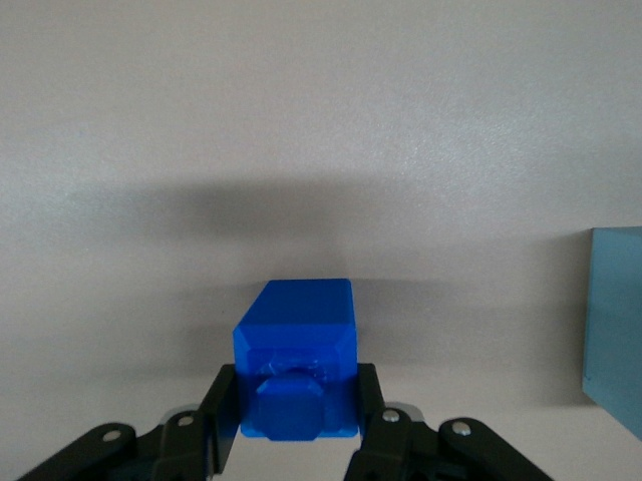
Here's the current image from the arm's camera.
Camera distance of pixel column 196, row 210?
0.206 m

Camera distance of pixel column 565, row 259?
0.201 m

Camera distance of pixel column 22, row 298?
0.217 m

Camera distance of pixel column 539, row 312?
0.206 m

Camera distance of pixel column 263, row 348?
0.135 m

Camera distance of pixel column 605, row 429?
0.213 m

